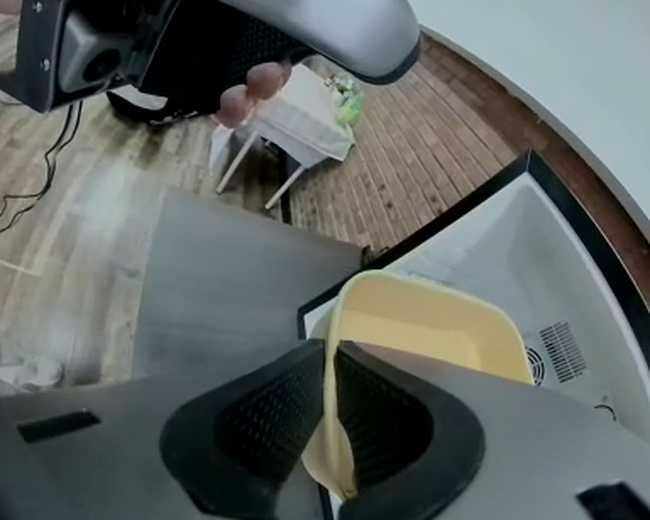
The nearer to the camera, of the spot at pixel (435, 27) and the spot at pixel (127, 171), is the spot at pixel (435, 27).
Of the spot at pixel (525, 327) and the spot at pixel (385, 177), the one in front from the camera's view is the spot at pixel (525, 327).
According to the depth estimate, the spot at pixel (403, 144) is 40.8 in from the camera.
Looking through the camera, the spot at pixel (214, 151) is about 45.4 in away.
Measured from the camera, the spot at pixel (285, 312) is 20.6 in away.
